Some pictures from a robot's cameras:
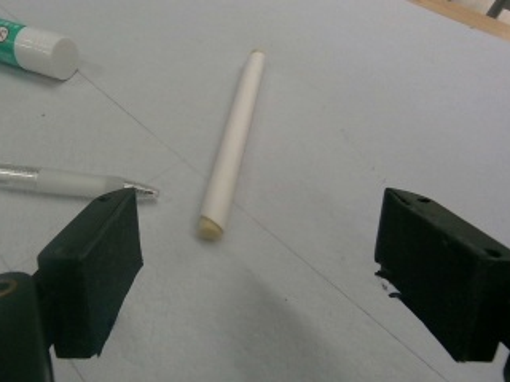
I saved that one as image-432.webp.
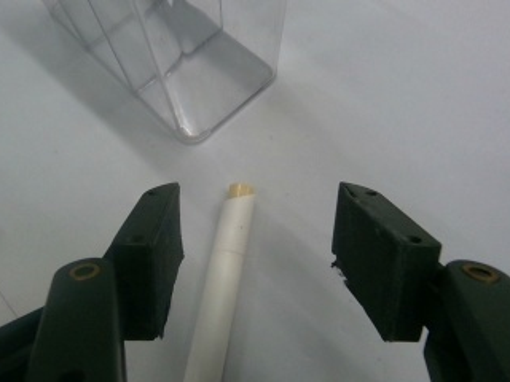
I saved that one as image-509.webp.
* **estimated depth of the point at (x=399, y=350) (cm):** 13.0
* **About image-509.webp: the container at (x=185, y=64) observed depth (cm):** 12.8
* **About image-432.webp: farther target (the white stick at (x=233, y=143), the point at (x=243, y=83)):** point at (x=243, y=83)
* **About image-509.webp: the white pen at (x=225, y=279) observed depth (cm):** 12.8
